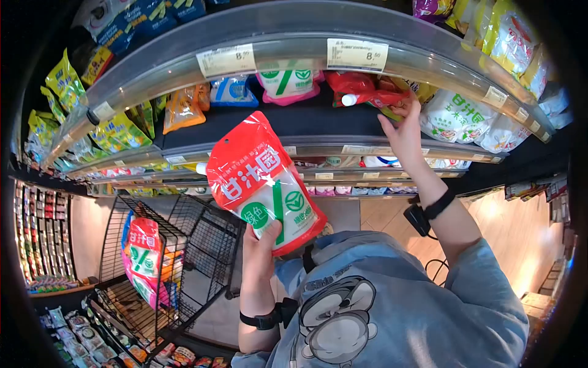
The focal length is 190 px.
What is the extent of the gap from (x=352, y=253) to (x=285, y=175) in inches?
8.85

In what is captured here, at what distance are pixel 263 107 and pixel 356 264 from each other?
0.41 metres

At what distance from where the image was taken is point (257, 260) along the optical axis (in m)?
0.28

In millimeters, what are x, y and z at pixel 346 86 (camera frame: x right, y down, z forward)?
(112, -223, 366)

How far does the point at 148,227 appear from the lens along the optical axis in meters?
0.47

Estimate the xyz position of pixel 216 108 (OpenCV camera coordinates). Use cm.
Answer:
(-21.0, -20.6, 43.7)

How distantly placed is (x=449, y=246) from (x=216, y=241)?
123.4 cm

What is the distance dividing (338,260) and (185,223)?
1181 mm

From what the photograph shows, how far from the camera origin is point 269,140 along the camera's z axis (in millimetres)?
293

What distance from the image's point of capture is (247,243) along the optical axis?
312mm

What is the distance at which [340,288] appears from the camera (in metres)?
0.31

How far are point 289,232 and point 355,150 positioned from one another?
0.25m

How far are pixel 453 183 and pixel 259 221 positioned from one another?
1079 millimetres

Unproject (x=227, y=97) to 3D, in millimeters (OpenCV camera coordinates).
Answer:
(-170, -222, 409)

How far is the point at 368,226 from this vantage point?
1417 millimetres

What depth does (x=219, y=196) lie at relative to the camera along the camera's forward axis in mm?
289

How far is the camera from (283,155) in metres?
0.30

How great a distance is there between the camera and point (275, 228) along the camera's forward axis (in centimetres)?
29.2
